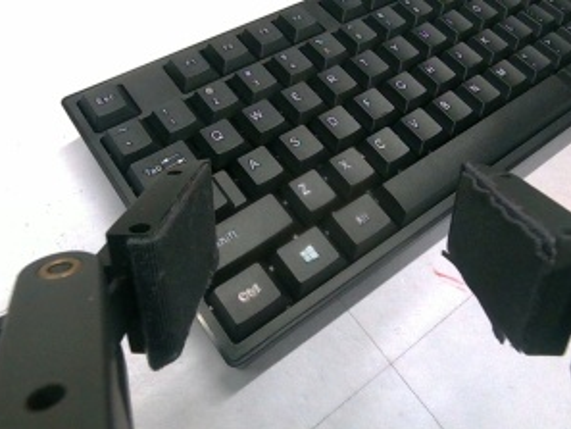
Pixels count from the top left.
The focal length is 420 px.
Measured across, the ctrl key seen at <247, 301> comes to 20 millimetres.
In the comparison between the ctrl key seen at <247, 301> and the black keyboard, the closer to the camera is the ctrl key.
